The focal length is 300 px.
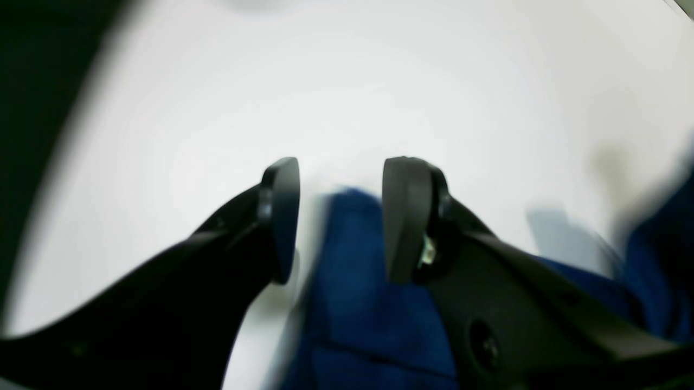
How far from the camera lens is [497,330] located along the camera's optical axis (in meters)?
0.067

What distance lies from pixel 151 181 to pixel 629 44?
501mm

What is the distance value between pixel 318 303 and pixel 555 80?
0.302 meters

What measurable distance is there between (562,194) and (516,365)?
23.6 cm

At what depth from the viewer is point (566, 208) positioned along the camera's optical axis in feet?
0.795

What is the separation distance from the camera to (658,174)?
0.927 ft

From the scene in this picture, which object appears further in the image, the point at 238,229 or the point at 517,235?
the point at 517,235

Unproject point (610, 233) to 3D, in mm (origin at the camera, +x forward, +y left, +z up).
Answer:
(246, -218, -30)

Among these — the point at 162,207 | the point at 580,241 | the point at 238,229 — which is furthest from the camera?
the point at 580,241

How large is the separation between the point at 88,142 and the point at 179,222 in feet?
0.236

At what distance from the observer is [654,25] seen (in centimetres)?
36.7

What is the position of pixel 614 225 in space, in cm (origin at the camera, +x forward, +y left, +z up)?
(25.0, -22.4, -2.4)

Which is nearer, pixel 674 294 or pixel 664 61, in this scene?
pixel 674 294

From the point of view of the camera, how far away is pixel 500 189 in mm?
232

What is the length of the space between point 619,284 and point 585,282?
0.120 ft

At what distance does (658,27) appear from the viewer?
0.366 metres

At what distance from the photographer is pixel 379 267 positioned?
18.6 centimetres

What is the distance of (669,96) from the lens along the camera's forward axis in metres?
0.326

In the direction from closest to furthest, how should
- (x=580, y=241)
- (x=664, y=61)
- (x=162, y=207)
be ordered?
(x=162, y=207) < (x=580, y=241) < (x=664, y=61)

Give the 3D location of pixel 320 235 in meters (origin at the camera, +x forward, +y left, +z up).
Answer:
(0.188, 0.021, -0.024)

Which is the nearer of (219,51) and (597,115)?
(219,51)

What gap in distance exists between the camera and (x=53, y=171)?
0.533 feet

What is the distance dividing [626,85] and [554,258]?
234mm
